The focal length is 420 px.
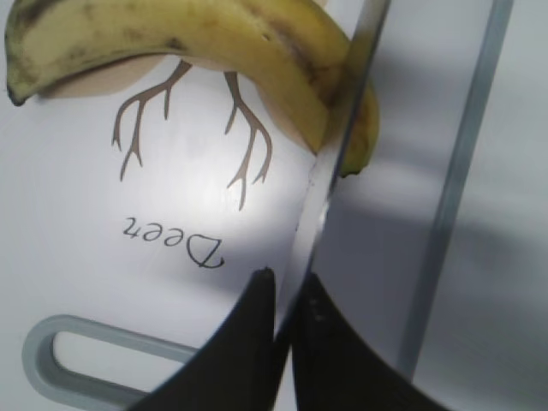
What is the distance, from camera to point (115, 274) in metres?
0.183

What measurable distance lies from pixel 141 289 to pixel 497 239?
0.153 meters

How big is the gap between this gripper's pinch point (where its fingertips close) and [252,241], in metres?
0.060

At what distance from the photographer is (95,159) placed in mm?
178

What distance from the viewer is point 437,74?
0.169 m

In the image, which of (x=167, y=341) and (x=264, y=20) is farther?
(x=167, y=341)

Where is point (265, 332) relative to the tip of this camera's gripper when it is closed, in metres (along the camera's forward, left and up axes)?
(-0.033, 0.004, 0.004)

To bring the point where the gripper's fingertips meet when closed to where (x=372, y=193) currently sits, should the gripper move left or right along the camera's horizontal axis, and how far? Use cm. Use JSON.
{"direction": "right", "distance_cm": 3.8}

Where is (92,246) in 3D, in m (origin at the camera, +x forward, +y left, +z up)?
(0.182, 0.079, -0.023)

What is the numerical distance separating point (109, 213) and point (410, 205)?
0.127 m

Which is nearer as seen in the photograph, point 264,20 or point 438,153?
point 264,20

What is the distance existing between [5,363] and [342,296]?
0.503 feet

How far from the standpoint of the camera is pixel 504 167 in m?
0.176

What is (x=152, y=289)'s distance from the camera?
0.183 metres

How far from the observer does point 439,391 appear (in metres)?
0.186

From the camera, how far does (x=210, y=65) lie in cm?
17.1

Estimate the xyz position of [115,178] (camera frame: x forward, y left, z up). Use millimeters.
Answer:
(179, 68, 6)

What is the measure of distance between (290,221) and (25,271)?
118mm

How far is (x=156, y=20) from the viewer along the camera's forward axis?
144 millimetres

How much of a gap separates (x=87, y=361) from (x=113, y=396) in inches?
0.77

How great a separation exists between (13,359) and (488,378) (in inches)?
8.27

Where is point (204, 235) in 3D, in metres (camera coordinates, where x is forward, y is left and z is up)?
(0.179, 0.031, -0.018)

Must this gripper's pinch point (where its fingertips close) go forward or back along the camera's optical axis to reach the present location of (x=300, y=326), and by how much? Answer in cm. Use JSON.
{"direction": "back", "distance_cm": 2.8}

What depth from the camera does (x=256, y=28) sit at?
0.457ft
